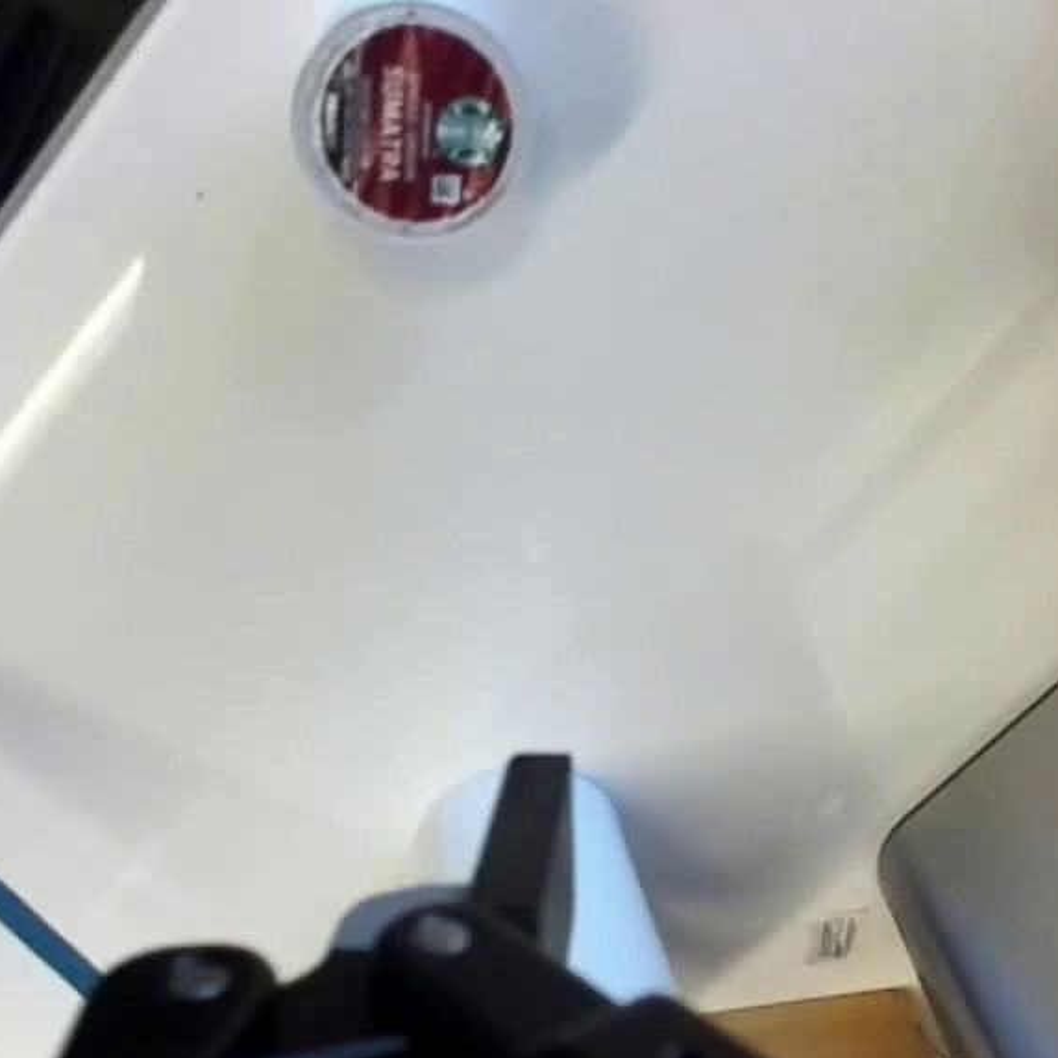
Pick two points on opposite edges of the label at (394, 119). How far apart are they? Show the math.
True size: about 4.2 cm
Edge pixels: (313, 116), (512, 124)
Apparent size = sqrt((512 - 313)^2 + (124 - 116)^2) = 199 px
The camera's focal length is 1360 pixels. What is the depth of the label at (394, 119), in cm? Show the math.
Depth = focal length * true size / apparent size = 1360 * 4.2 / 199 = 28.7 cm
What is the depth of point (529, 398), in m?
0.385
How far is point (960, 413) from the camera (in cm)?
41.9
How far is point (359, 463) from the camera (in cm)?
38.7
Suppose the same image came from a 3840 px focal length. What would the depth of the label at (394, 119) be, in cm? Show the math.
Depth = focal length * true size / apparent size = 3840 * 4.2 / 199 = 81.0 cm
